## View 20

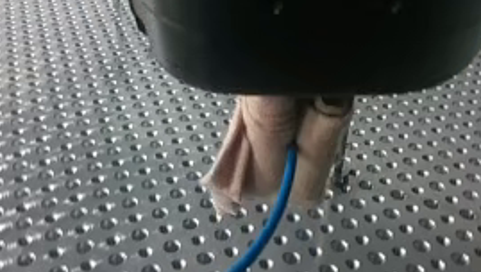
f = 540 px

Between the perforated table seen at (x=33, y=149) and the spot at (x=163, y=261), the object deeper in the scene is the perforated table seen at (x=33, y=149).
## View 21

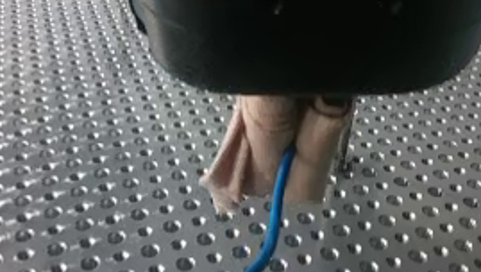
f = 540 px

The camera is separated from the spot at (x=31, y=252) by 265 millimetres.
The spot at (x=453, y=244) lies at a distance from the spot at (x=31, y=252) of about 213 millimetres.
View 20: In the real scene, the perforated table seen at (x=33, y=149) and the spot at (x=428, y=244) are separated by 252 millimetres, point to point.
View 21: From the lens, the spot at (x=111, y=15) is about 537 millimetres away.
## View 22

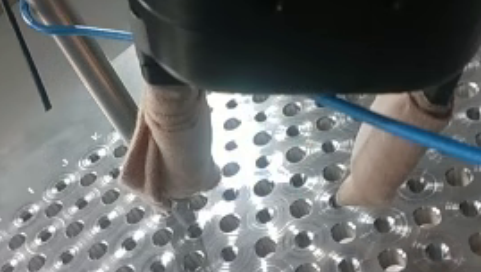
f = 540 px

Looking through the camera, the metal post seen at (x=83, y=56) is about 183 millimetres away.
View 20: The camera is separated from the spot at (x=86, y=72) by 462 millimetres.
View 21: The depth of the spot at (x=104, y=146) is 344 millimetres.
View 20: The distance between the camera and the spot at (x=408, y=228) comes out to 305 millimetres.
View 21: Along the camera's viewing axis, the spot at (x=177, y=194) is 307 millimetres out.
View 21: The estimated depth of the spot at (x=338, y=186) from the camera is 318 millimetres.
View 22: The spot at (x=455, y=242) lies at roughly 169 millimetres from the camera.
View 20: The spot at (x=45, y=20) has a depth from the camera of 553 millimetres.
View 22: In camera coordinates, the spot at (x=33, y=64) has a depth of 356 millimetres.
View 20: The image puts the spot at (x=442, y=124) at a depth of 403 millimetres.
